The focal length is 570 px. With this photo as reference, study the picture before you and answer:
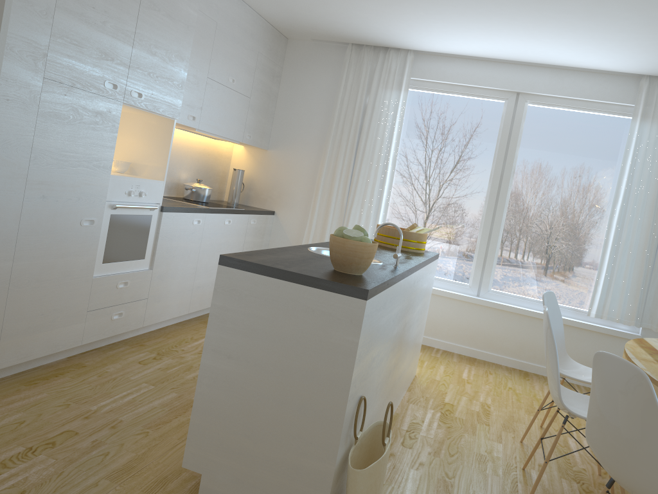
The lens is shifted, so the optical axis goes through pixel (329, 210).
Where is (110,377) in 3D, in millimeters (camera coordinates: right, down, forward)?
(-1237, 942, 3216)

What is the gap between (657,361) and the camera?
9.44 feet

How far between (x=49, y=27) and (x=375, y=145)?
3.26m

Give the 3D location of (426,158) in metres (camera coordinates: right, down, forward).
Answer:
(0.94, -0.51, 5.47)

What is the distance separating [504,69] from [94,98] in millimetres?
3633

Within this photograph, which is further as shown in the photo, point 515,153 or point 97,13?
point 515,153

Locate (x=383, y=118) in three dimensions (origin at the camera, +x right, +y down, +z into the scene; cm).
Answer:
(52, -88, 543)

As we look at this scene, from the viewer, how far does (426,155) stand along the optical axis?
18.0ft

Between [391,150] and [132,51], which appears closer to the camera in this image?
[132,51]

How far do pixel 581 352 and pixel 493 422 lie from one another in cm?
175

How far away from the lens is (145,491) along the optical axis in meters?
2.19

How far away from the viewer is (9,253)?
2.74 metres

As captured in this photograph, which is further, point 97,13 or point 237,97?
point 237,97

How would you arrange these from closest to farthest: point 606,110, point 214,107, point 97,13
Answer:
point 97,13, point 214,107, point 606,110

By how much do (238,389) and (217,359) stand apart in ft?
0.46

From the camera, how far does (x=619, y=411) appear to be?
1.91m

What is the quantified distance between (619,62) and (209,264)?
12.2 feet

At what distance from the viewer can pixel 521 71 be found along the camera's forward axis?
5.15 metres

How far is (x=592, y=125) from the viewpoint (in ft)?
16.6

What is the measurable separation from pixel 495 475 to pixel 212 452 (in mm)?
1538

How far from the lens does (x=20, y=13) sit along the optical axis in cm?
255

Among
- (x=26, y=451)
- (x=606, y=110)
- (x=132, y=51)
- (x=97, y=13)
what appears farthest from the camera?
(x=606, y=110)

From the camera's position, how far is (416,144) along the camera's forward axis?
5.51 m
